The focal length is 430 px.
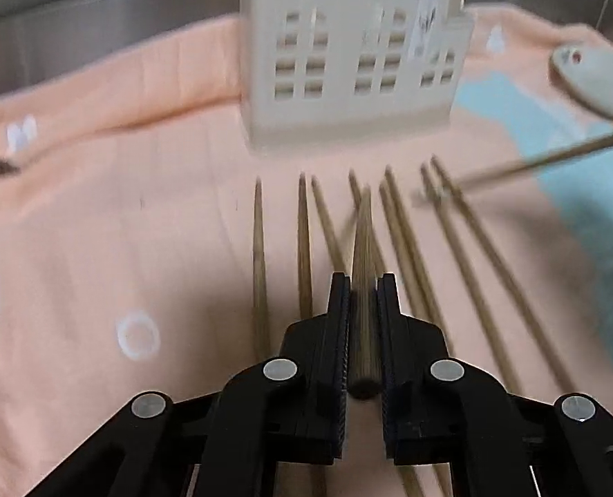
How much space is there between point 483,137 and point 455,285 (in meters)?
0.185

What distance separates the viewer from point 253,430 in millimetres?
70

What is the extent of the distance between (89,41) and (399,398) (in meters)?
0.363

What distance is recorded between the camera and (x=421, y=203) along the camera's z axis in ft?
0.989

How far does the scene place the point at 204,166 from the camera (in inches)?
12.33

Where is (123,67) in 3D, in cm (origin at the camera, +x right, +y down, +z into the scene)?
(-16.1, -14.5, 31.4)

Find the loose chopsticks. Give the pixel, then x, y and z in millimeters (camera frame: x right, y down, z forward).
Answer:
(415, 259), at (69, 8, 265)

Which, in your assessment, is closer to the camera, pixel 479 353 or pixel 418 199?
pixel 479 353

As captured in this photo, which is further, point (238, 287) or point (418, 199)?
point (418, 199)

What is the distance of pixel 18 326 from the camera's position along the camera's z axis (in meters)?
0.214

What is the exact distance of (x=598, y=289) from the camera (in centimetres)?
25.0

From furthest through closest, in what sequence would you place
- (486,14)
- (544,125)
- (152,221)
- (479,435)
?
(486,14) > (544,125) > (152,221) > (479,435)

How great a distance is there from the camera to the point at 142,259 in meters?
0.255

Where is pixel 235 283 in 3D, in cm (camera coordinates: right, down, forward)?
(-4.2, 2.1, 24.9)

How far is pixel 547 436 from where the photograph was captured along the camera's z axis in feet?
0.212

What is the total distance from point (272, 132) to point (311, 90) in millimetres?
45

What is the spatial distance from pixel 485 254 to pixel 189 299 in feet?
0.632

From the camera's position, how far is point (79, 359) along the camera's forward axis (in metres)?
0.208
